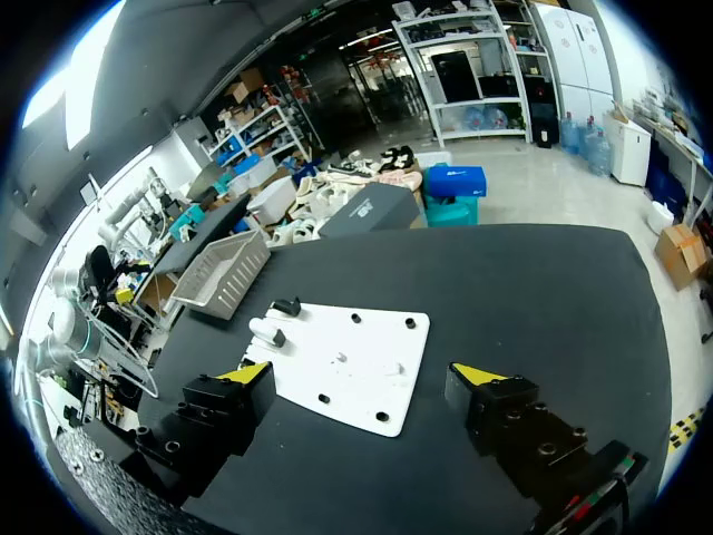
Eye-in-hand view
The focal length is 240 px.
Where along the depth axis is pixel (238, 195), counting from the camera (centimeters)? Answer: 255.2 cm
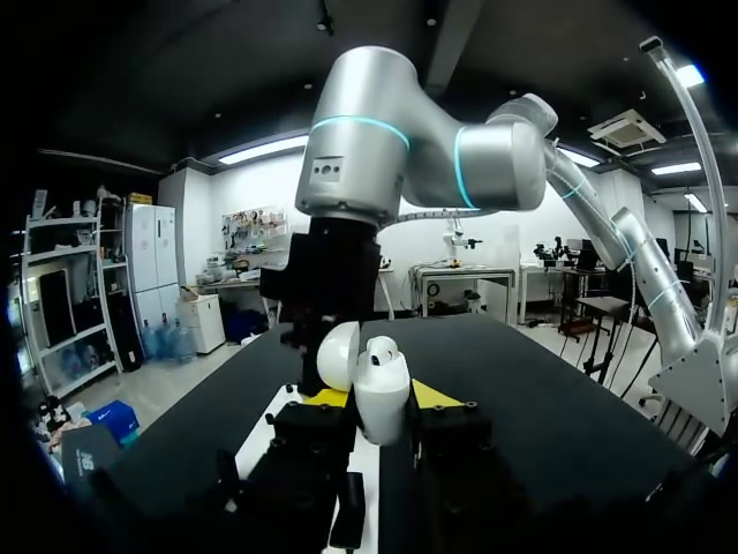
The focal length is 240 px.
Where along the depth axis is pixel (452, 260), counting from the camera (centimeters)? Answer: 267.7 cm
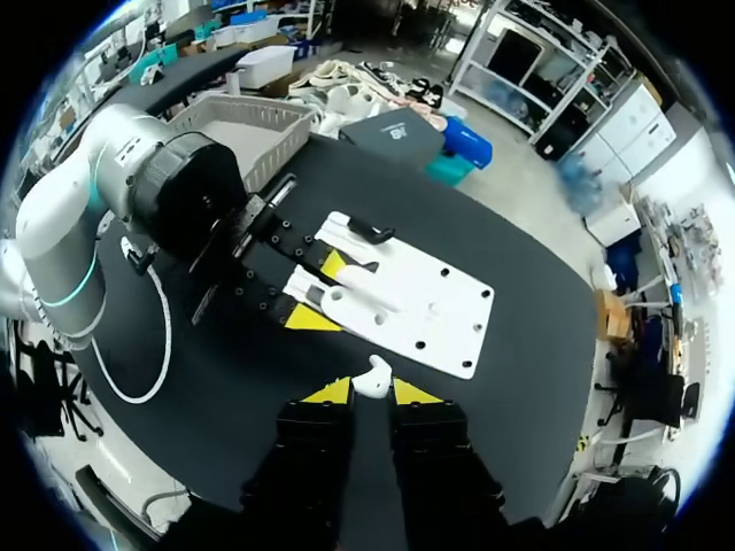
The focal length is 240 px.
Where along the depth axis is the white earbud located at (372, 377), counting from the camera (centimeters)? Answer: 9.9 cm
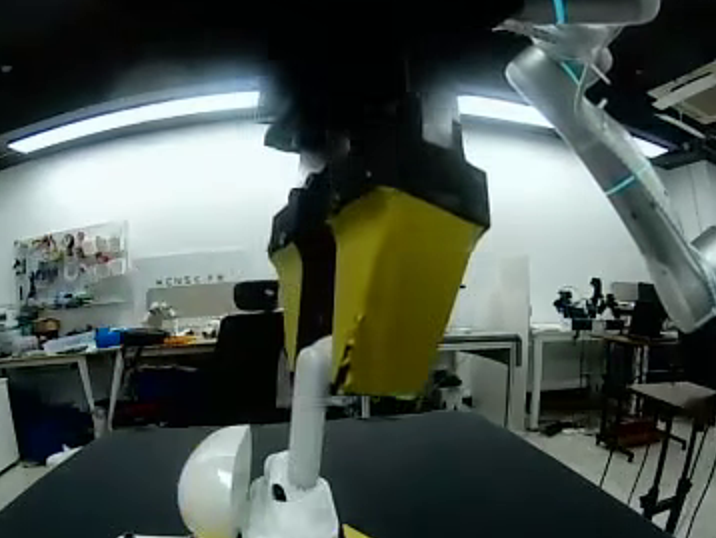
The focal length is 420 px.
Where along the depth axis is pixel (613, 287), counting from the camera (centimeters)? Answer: 336.2 cm
